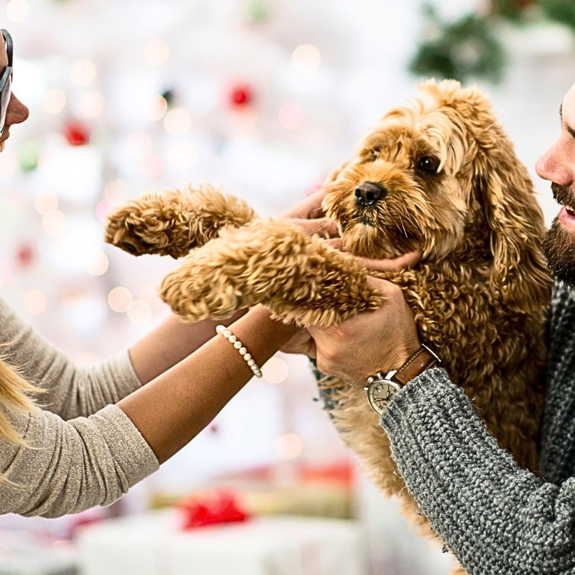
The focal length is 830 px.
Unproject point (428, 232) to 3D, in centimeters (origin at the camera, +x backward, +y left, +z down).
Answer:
(-141, -24, -9)

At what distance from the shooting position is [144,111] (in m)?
3.96

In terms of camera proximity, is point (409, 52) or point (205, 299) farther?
point (409, 52)

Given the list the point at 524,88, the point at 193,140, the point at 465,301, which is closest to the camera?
the point at 465,301

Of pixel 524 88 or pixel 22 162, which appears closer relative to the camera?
pixel 524 88

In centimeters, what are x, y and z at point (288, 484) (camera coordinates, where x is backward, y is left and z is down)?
(-359, 0, 85)

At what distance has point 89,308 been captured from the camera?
4064 mm

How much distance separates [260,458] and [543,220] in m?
2.59

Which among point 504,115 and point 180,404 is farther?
point 504,115

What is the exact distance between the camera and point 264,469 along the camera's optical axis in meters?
3.82

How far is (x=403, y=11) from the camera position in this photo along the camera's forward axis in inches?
133

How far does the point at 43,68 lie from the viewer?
4.05 m

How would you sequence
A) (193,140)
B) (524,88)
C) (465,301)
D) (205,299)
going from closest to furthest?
1. (205,299)
2. (465,301)
3. (524,88)
4. (193,140)

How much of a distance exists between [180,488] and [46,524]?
27.7 inches

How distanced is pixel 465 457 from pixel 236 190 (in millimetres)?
2672

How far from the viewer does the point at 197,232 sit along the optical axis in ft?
4.87

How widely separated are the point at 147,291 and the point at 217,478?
95 centimetres

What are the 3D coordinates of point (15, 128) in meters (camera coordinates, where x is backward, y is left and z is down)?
(-3.98, 1.31, -0.77)

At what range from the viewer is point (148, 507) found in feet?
12.9

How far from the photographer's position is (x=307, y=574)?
3.03 meters

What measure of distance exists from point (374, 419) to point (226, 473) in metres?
2.60

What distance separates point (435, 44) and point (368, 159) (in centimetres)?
161

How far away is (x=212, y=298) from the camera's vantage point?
1193 millimetres
